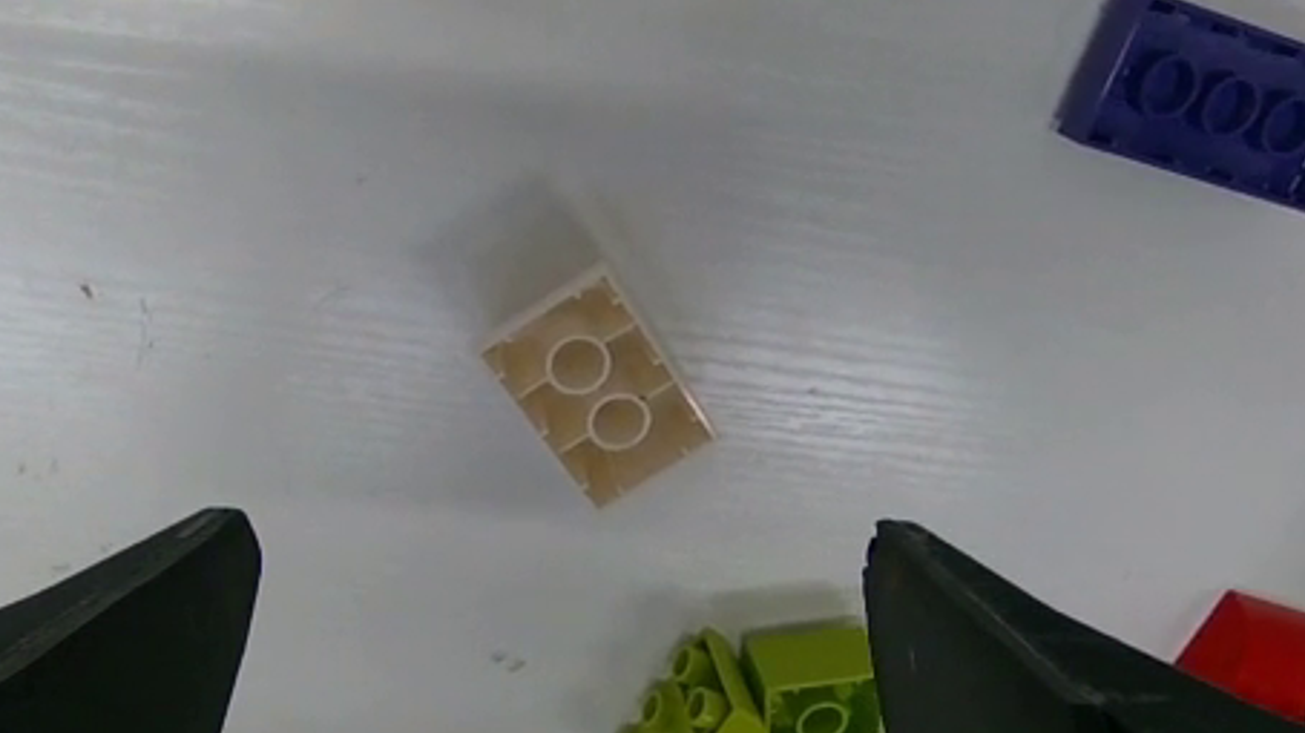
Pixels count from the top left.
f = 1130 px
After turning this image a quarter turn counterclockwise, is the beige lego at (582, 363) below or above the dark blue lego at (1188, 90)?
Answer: below
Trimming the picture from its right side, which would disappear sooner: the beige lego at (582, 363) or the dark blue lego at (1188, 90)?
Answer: the dark blue lego
